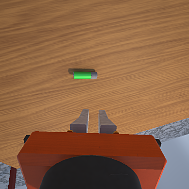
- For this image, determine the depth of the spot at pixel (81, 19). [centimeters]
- Looks like 20.8 centimeters.
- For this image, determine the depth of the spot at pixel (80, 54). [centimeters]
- Looks like 25.1 centimeters.
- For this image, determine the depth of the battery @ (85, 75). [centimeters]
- Looks like 27.4 centimeters.
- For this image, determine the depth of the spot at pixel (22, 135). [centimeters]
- Looks like 39.7 centimeters.
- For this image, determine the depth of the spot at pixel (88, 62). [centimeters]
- Looks like 26.9 centimeters.
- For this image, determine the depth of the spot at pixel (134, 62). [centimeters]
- Looks like 30.1 centimeters.
